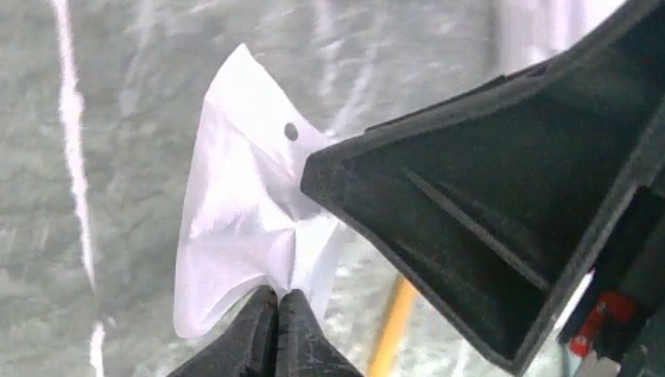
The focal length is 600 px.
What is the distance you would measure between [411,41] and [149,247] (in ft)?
0.440

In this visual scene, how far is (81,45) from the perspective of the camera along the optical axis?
0.553 feet

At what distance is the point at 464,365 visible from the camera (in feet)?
0.913

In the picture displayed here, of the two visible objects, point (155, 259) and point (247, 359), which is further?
point (155, 259)

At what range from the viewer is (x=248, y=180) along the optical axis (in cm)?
16.5

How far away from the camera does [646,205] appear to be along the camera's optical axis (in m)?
0.112

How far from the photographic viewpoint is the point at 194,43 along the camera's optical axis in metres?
0.190

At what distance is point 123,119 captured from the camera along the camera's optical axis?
0.579 feet

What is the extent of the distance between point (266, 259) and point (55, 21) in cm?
8.7

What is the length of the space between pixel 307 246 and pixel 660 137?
91 mm

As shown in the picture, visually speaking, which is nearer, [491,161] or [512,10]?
[491,161]

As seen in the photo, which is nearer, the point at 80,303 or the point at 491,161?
the point at 491,161

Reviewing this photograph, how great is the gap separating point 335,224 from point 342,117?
6.5cm

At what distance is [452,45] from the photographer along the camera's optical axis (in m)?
0.263

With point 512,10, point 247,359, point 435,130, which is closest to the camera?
point 247,359

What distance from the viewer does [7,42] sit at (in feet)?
0.515

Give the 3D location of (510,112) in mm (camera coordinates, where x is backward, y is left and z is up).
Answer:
(-125, -36, 15)

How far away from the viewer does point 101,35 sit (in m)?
0.172

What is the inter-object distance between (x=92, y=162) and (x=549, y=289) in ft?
0.415

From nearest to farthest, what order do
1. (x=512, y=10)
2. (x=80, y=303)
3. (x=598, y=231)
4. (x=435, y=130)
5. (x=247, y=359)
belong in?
1. (x=247, y=359)
2. (x=598, y=231)
3. (x=435, y=130)
4. (x=80, y=303)
5. (x=512, y=10)

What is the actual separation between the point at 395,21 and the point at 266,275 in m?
0.131

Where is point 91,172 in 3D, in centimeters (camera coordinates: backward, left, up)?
(-17.1, 7.0, 0.5)

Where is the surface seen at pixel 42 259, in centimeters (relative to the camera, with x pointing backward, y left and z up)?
(-16.3, 8.1, -2.0)
